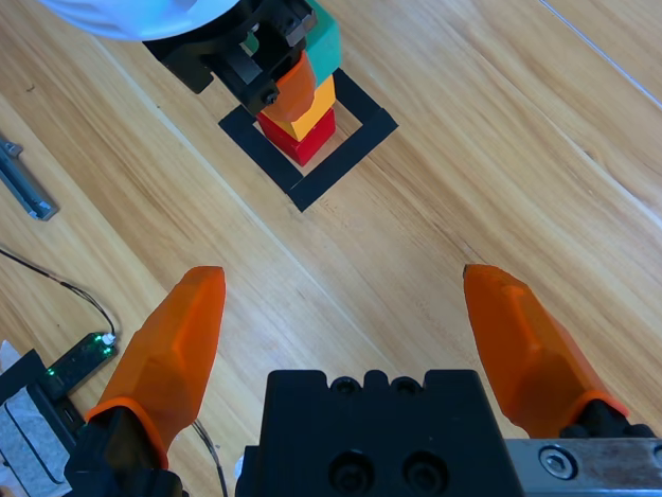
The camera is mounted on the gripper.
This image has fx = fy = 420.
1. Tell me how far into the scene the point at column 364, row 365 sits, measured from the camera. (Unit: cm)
Around 30.6 centimetres.
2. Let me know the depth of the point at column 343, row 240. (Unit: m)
Around 0.319 metres.
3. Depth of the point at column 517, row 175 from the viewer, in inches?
Around 12.5 inches.
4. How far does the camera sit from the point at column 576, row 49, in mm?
Around 327 millimetres.
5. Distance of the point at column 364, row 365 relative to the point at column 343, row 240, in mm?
Around 95 millimetres.
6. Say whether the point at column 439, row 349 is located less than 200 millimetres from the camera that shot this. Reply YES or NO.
NO.
